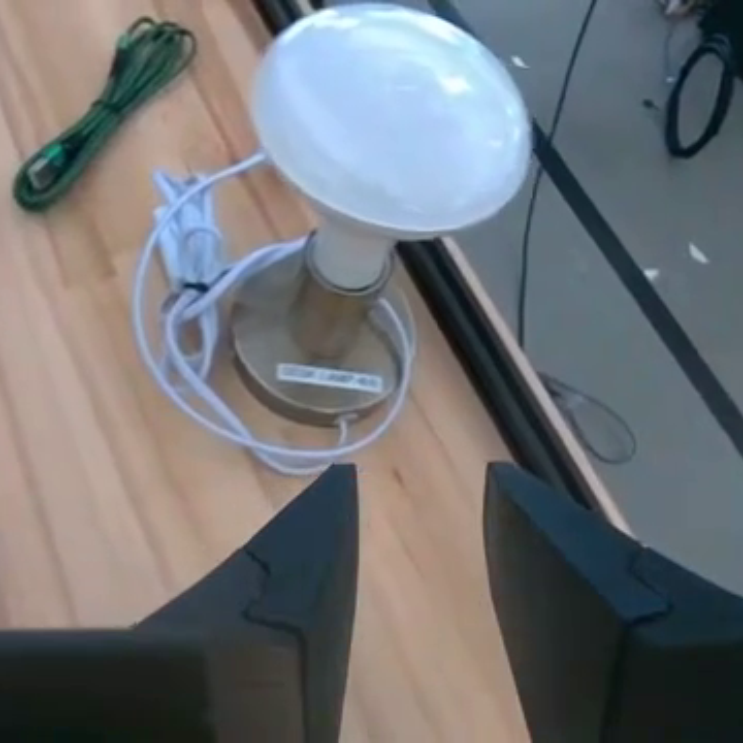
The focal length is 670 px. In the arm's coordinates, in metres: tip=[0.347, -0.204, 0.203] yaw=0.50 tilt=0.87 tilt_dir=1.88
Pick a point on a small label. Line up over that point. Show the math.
Small label: at (292, 372)
Spot straight below the gripper: (279, 640)
Error right in the picture ≈ -0.003 m
Error up in the picture ≈ 0.122 m
Picture right, in the arm's axes = (cos(yaw), sin(yaw)) = (cos(0.50), sin(0.50)) = (0.878, 0.479)
Picture up, in the arm's axes = (-sin(yaw), cos(yaw)) = (-0.479, 0.878)
Move = error right × picture right + error up × picture up = -0.003 × (0.878, 0.479) + 0.122 × (-0.479, 0.878) = (-0.061, 0.106) m
Goal = tip + move = (0.347, -0.204) + (-0.061, 0.106) = (0.286, -0.098) m
Length of the move = √((-0.061)² + 0.106²) = 0.122 m
Lined up already (within 0.02 m)? 0.122 ≥ 0.02, so no
